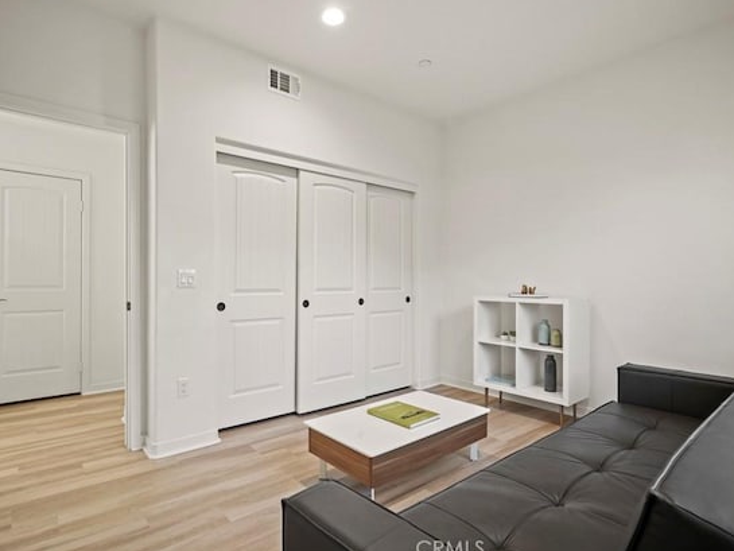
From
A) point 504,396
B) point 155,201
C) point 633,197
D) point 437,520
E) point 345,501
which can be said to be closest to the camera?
point 345,501

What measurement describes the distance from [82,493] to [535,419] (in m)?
3.08

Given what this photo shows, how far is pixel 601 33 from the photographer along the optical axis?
9.73 feet

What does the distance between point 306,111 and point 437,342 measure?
2622 mm

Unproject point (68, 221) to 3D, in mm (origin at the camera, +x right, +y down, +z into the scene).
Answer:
(-2918, -525, 4026)

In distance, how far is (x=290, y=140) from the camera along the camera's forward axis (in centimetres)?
326

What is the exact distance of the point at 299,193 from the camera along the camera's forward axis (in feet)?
11.3

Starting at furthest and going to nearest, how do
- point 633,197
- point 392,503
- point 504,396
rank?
point 504,396, point 633,197, point 392,503

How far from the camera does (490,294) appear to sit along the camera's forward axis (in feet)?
13.6

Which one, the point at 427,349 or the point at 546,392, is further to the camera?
the point at 427,349

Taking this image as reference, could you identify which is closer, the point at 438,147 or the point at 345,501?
the point at 345,501

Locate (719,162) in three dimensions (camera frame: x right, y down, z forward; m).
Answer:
(2.30, -0.74, 2.93)

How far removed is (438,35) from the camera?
9.64 ft

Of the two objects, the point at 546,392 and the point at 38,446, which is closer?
the point at 38,446

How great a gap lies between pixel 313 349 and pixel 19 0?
2.91 meters

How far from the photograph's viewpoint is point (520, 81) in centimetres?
365

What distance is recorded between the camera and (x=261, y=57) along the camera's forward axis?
311 cm

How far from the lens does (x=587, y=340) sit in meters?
3.47

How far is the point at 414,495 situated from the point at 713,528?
71.8 inches

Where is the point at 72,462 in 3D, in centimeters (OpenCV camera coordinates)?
(-177, 112, 249)

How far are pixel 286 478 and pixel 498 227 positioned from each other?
289 centimetres

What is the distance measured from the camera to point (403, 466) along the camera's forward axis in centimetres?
213

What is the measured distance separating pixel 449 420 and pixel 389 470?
49cm
